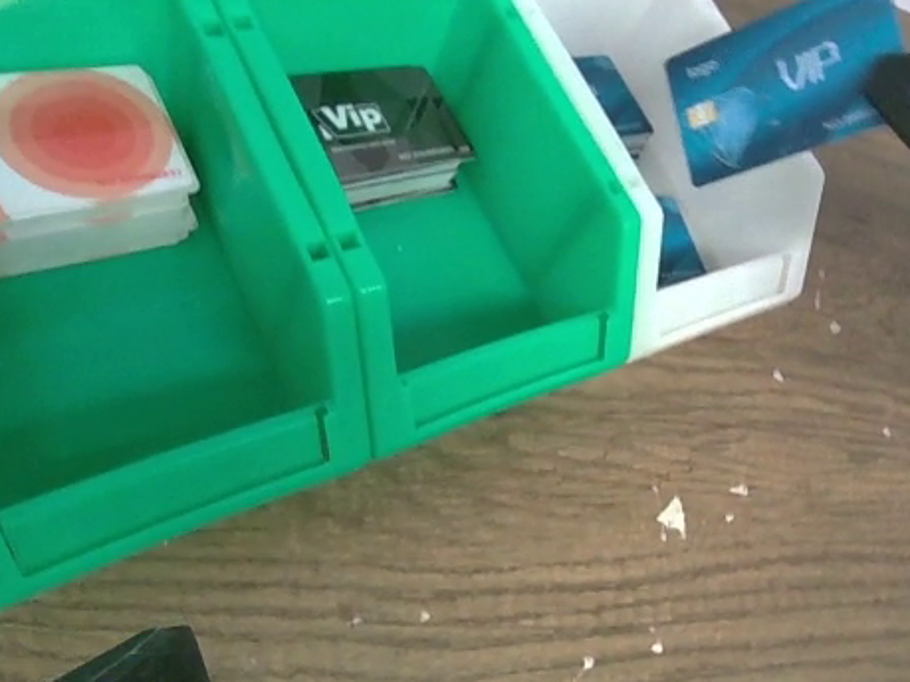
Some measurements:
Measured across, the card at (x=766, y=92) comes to fifty-one millimetres.
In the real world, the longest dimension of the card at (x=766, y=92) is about eighty-three millimetres.
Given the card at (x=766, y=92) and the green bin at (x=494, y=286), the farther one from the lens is the green bin.
